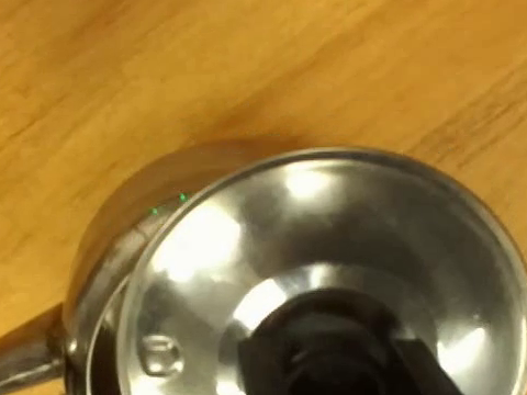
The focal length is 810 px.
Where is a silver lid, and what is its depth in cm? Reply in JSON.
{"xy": [331, 218], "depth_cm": 17.2}
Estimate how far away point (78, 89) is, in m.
0.265
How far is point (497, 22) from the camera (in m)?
0.265
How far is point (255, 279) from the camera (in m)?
0.176
